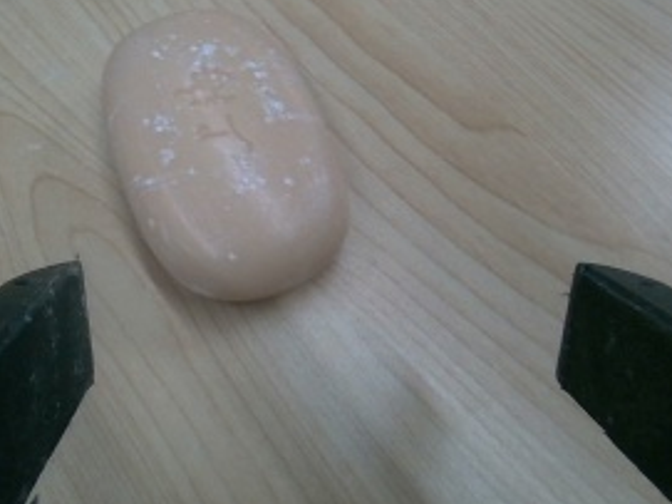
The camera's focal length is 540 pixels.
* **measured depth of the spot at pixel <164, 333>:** 0.142 meters.
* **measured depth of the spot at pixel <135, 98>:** 0.139 meters.
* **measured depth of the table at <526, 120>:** 0.180 meters.
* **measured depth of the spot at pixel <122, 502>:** 0.125 meters.
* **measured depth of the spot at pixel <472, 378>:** 0.146 meters.
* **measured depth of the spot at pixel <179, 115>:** 0.137 meters.
